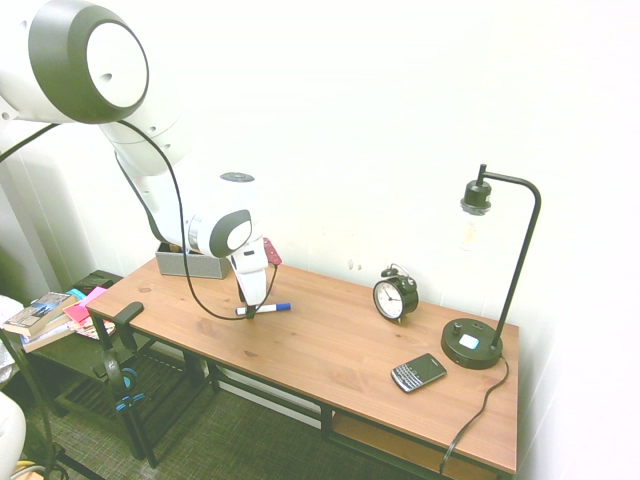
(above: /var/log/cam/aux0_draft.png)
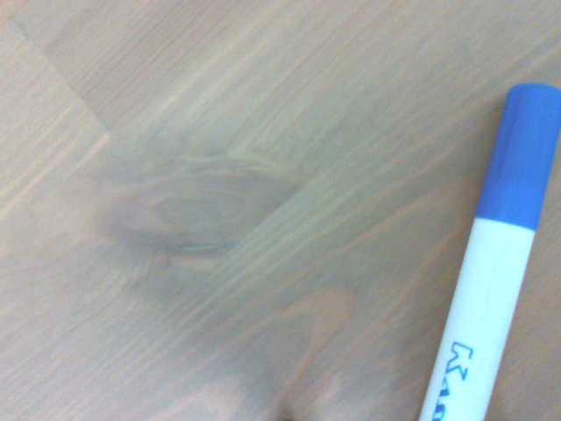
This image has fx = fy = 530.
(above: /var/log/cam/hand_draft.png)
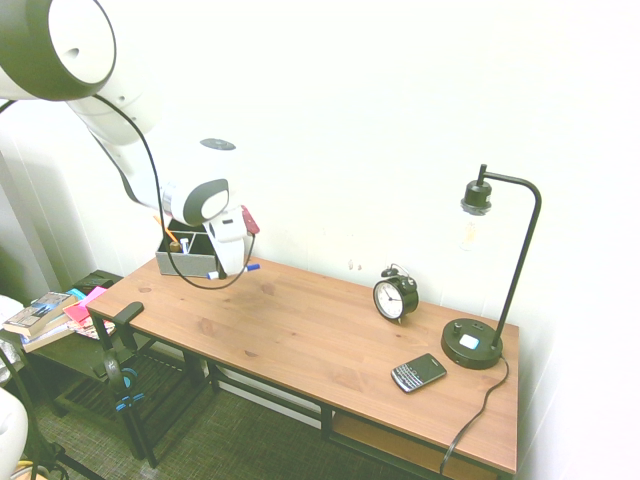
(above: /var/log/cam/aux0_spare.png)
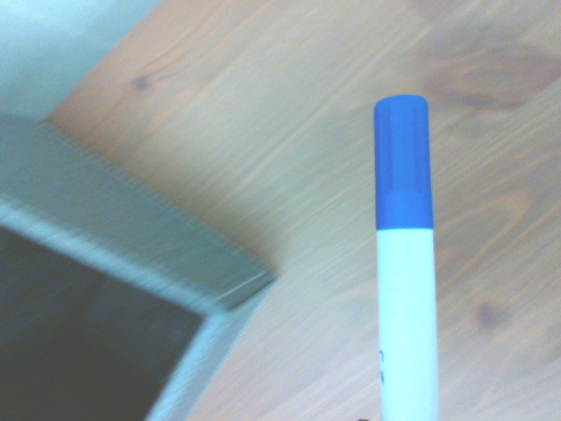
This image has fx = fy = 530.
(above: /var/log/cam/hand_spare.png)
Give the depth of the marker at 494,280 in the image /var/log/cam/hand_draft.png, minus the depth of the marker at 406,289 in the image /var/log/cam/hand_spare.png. 2.9 cm
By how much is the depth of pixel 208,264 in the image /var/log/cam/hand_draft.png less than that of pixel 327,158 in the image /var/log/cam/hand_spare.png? 6.4 cm
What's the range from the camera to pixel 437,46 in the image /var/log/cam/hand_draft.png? 15.2 cm
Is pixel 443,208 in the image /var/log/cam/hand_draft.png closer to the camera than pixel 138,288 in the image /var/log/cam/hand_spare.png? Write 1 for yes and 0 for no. 1
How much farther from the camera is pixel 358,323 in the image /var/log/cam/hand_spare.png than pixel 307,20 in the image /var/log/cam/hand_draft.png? 6.8 cm
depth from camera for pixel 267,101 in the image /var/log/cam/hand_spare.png 21.9 cm
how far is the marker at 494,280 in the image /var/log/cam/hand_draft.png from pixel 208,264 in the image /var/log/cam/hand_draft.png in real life 7.7 cm
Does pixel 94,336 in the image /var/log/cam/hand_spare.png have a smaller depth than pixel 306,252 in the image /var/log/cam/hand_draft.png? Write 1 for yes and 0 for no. 0
